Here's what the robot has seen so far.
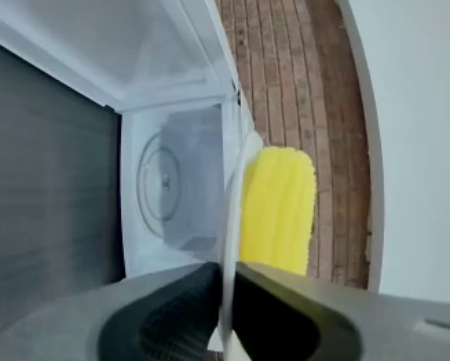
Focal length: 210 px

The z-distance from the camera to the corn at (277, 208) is 13.3 cm.
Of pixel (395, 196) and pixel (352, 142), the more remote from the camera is pixel (352, 142).
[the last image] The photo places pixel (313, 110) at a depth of 73.8 cm.
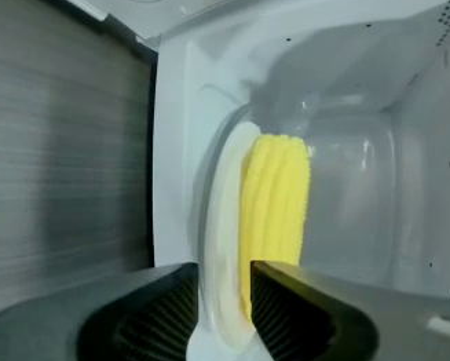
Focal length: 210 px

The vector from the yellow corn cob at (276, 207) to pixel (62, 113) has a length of 14.1 cm.
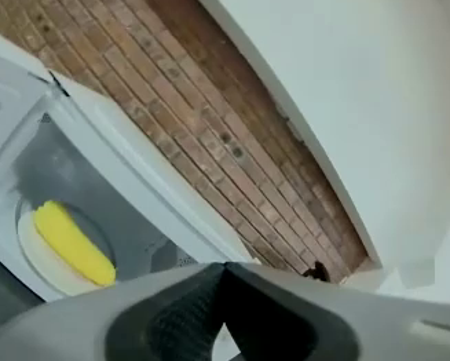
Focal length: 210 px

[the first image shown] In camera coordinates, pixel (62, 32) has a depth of 16.3 cm.
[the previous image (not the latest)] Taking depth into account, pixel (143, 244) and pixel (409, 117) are 31.8 cm apart.
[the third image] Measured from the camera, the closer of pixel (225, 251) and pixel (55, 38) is pixel (225, 251).
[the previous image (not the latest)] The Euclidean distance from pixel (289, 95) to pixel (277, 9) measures 15.6 cm.
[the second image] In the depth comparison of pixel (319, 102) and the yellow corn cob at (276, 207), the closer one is the yellow corn cob at (276, 207).
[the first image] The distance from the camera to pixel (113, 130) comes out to 37.2 cm.
